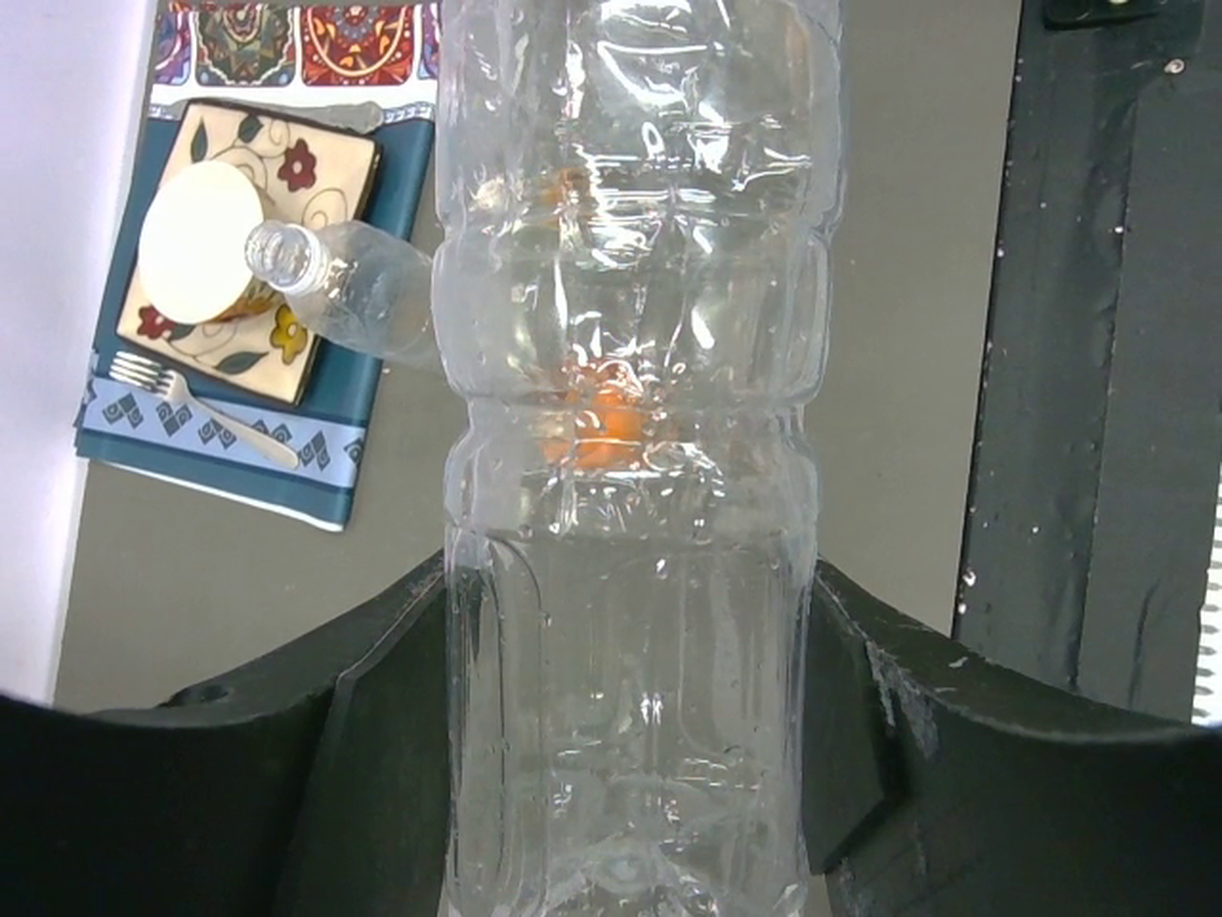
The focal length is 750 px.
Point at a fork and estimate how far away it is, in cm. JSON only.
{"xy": [146, 373], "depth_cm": 62.1}
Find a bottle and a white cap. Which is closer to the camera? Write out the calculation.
Bottle: pixel (354, 281), depth ≈ 36.0 cm
White cap: pixel (205, 211), depth ≈ 52.4 cm
Comparison: 36.0 < 52.4
Answer: bottle
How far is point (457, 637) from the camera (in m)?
0.12
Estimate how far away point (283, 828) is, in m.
0.06
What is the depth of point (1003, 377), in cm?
41.6
